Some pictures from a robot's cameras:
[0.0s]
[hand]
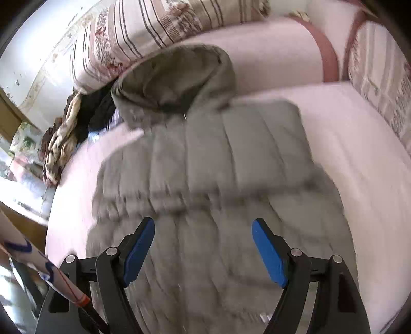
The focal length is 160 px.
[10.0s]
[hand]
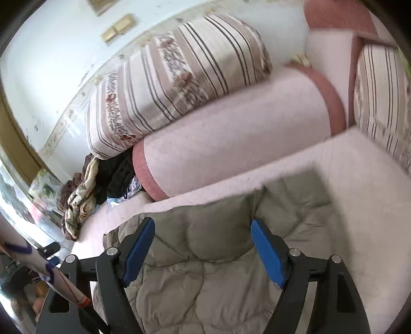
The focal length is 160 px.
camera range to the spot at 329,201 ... 10.4 inches.
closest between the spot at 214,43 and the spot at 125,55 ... The spot at 214,43.
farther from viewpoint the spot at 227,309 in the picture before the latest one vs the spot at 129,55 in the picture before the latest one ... The spot at 129,55 in the picture before the latest one.
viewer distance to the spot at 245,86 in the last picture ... 17.3 inches.
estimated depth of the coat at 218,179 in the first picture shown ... 8.9 inches.
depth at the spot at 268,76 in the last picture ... 16.9 inches.
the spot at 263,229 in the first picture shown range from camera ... 3.6 inches.
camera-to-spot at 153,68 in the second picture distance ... 16.4 inches.
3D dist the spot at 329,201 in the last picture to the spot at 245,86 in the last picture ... 16.4 inches.
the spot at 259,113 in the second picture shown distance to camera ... 16.2 inches.
